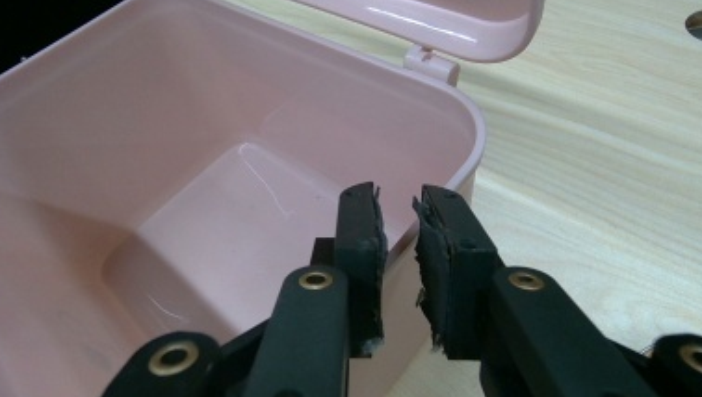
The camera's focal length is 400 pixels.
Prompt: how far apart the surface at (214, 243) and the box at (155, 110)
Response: Roughly 3.7 inches.

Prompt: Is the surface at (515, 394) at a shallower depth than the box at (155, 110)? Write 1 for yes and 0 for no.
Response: 1

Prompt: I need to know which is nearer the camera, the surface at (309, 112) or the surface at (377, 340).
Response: Going with the surface at (377, 340).

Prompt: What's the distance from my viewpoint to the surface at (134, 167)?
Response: 10.6 inches, roughly.

